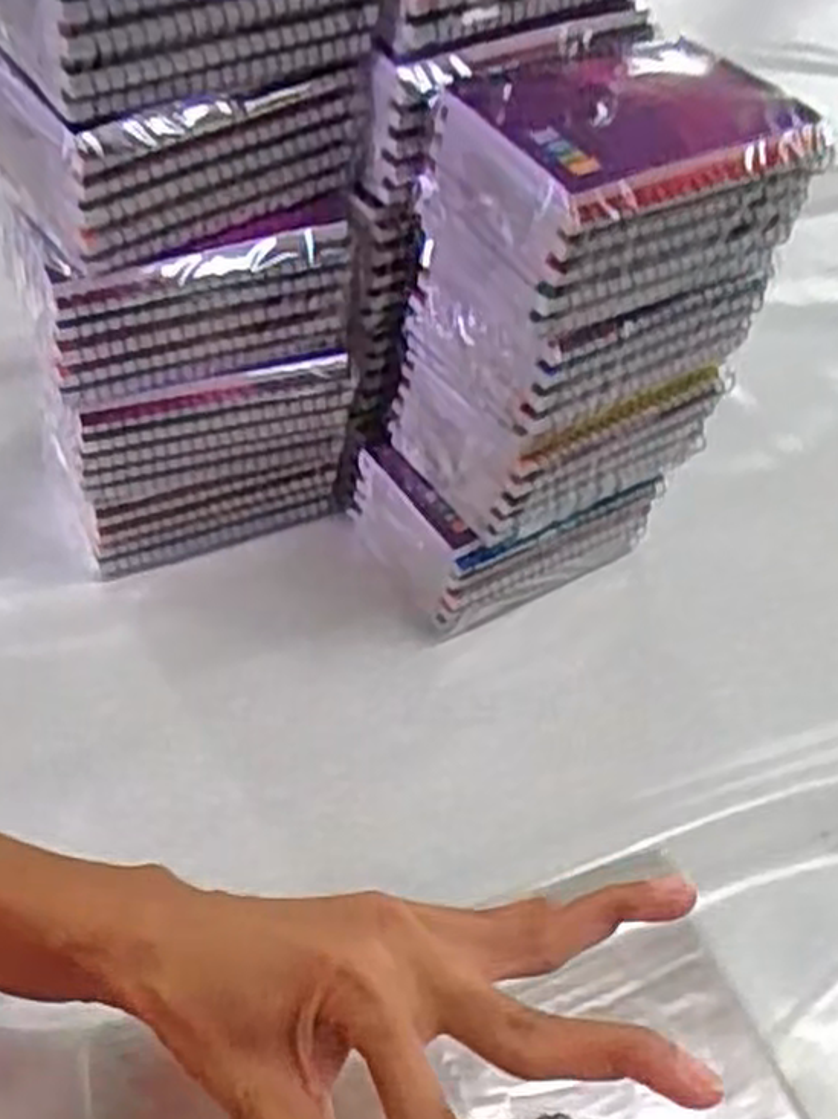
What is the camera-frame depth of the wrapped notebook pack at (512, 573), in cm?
57.7
